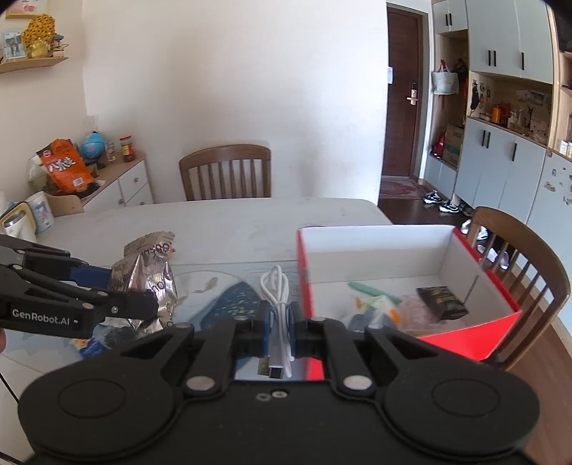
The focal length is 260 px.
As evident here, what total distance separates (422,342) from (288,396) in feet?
0.158

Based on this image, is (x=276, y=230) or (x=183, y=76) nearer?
(x=276, y=230)

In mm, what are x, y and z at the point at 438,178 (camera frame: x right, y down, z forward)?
(1756, -727, 2518)

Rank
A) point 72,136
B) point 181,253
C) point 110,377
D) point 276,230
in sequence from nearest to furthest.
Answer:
point 110,377 → point 181,253 → point 276,230 → point 72,136

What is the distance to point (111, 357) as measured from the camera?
5.9 centimetres

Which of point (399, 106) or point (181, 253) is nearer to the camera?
point (181, 253)

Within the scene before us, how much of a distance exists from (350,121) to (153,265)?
129.4 centimetres

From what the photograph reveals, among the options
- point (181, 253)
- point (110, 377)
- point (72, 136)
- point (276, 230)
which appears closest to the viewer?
point (110, 377)

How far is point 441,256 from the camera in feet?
1.384

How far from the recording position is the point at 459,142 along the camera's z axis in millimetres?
2026

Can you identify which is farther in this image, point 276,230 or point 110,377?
point 276,230

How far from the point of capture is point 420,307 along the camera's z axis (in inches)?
13.07

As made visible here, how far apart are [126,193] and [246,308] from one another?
1015 millimetres

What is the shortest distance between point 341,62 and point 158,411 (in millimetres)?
1384

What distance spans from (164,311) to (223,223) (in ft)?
1.552

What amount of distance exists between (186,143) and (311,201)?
0.868 metres

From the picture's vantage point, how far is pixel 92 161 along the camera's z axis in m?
1.075

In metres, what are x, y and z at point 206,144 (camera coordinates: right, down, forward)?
(-0.372, -0.509, 1.258)

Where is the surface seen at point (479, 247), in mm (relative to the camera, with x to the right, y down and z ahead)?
(1661, 29, 1760)

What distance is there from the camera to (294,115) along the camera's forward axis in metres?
1.196

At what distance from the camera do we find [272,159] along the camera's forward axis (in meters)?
1.321

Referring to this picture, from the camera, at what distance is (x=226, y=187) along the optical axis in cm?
134.1

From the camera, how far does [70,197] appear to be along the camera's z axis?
0.734m
